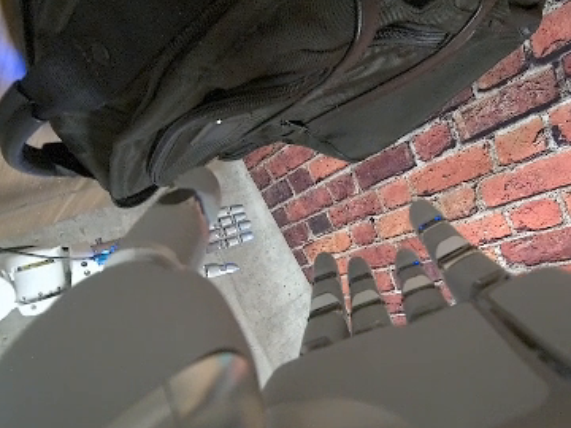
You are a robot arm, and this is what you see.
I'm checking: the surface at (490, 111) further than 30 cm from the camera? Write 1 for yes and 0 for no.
1
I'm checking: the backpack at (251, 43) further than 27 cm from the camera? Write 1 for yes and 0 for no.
0
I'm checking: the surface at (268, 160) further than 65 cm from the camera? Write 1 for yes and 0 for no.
1
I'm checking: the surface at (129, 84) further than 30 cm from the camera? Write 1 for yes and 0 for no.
0
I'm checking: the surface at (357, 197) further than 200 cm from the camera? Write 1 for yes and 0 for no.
0
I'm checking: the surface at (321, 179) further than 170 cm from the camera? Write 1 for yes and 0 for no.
0
